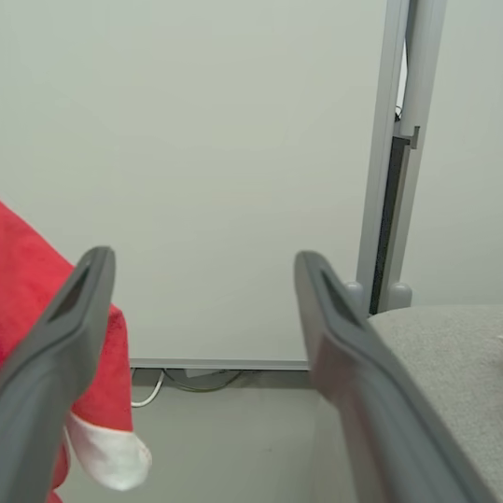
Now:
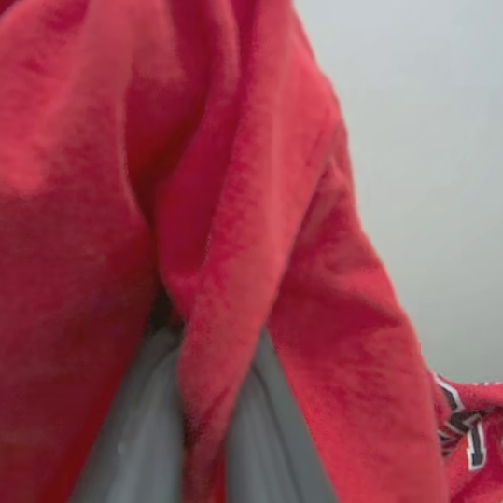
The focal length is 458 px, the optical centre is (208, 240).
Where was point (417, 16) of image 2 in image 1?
out of view
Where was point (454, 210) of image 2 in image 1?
out of view
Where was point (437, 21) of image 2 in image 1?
out of view
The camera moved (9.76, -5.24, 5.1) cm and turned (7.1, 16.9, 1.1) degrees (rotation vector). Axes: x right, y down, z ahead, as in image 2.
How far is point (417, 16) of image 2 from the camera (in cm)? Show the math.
Same point in image 1: out of view, so can't triangulate
Depth by eye ≈ 66.2 cm
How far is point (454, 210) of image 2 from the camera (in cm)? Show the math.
Same point in image 1: out of view, so can't triangulate
Depth by eye ≈ 76.6 cm
